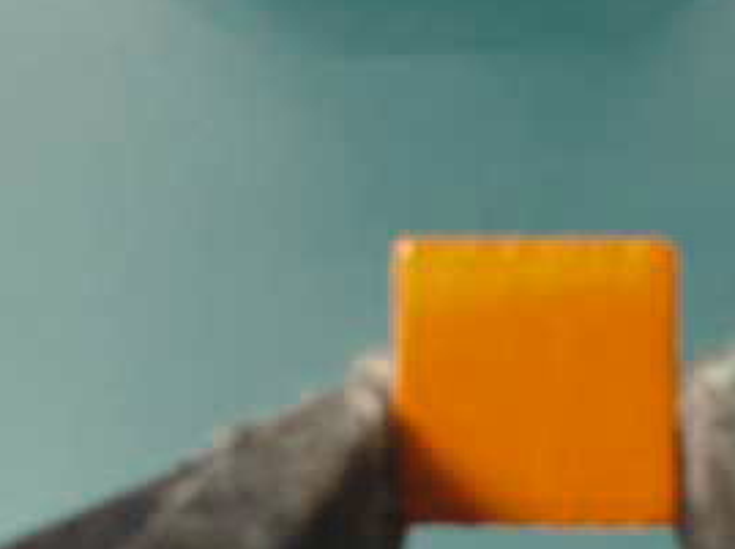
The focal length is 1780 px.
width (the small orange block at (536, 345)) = 2.3 centimetres.
